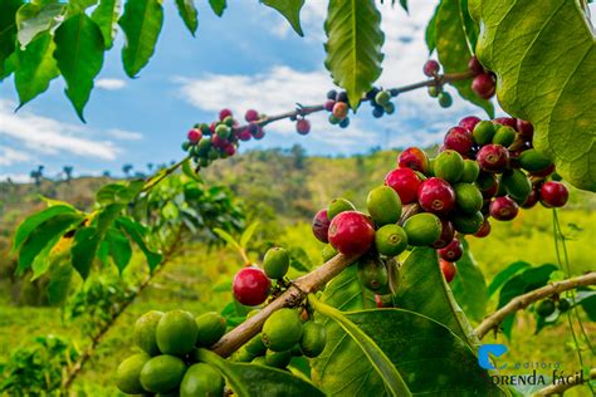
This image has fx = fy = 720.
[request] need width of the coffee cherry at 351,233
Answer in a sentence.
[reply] The width across the coffee cherry at 351,233 works out to 1.5 cm.
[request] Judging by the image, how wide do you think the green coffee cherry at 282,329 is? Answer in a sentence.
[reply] Width-wise, the green coffee cherry at 282,329 comes in at 1.2 cm.
